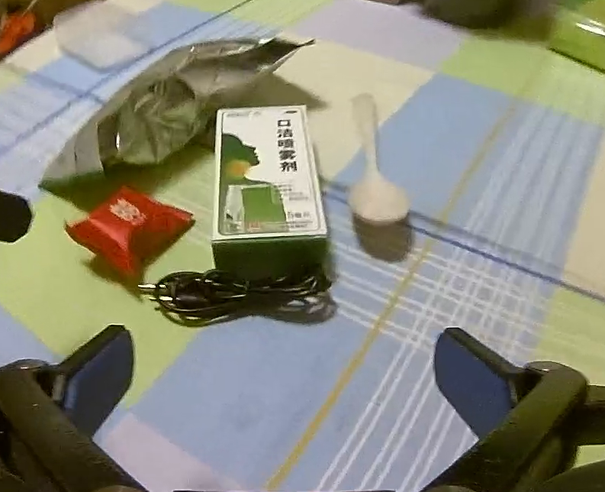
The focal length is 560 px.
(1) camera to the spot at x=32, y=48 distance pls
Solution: 46.0 centimeters
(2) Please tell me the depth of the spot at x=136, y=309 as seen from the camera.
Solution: 26.3 centimeters
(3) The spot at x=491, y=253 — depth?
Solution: 29.4 centimeters
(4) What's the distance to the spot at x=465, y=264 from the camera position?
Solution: 28.8 centimeters
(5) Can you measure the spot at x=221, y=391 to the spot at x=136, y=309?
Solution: 6.1 centimeters
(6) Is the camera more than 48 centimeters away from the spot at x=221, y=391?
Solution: No
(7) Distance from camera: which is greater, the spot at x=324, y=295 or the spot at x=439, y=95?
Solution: The spot at x=439, y=95
